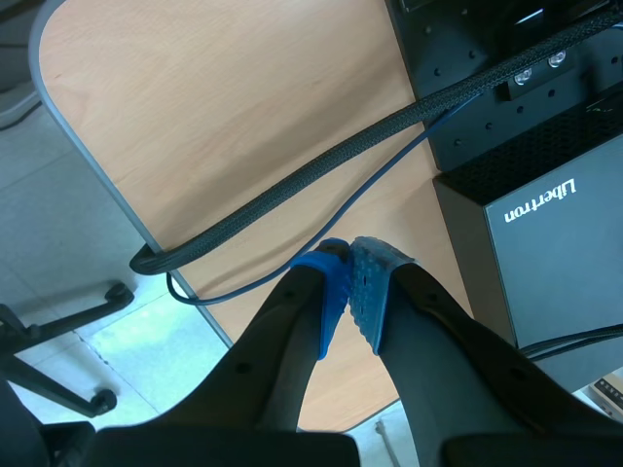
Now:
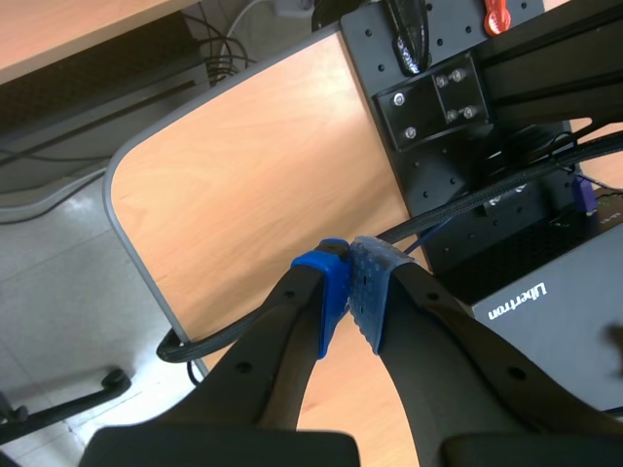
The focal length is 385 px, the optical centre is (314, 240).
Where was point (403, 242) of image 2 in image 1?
[407, 132]
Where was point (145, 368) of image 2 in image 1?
[146, 282]
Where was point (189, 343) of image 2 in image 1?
[162, 253]
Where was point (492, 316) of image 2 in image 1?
[508, 218]
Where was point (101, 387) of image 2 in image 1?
[105, 300]
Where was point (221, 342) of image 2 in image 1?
[195, 251]
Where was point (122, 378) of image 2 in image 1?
[124, 292]
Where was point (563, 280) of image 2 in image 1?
[596, 176]
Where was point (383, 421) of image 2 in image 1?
hidden
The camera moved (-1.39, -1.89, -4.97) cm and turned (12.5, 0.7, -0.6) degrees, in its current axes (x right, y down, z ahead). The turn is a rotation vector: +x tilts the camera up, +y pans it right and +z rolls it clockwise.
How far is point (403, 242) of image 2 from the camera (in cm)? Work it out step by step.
Match in image 1: (407, 132)
Lens distortion: small
Corrected for the turn = (407, 132) rotated by (-12.5, -0.7, 0.6) degrees = (399, 220)
Parallax in y = 220 - 242 = -22 px
Pixels from centre = 220 - 240 = -20 px
Depth = (focal length * move down - pixels from centre * move ahead) / parallax = (385 * (-1.89) - (-20) * (-4.97)) / (-22) = (-727.65 - 99.4) / (-22) = -827.05 / (-22) = 37.6 cm
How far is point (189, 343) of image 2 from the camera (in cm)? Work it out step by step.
Match in image 1: (162, 253)
Lens distortion: small
Corrected for the turn = (162, 253) rotated by (-12.5, -0.7, 0.6) degrees = (151, 338)
Parallax in x = 151 - 189 = -38 px
Pixels from centre = 151 - 314 = -163 px
Depth = (focal length * move right - pixels from centre * move ahead) / parallax = (385 * (-1.39) - (-163) * (-4.97)) / (-38) = (-535.15 - 810.11) / (-38) = -1345.26 / (-38) = 35.4 cm
